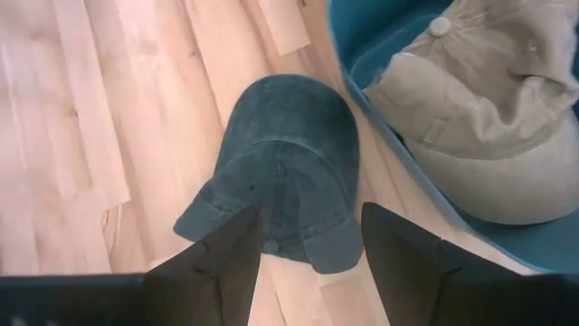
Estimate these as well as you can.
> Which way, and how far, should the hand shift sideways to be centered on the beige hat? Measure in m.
Should be 0.129 m to the right.
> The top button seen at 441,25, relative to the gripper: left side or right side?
right
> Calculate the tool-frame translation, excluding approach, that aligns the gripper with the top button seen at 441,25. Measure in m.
The sideways and vertical offset from the gripper's axis to the top button seen at 441,25 is 0.117 m to the right and 0.079 m up.
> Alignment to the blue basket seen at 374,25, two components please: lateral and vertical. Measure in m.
Approximately 0.085 m to the right and 0.086 m up.
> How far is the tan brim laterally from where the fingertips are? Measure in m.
About 0.183 m to the right.
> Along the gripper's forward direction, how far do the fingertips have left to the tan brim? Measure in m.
0.125 m from the fingertips.
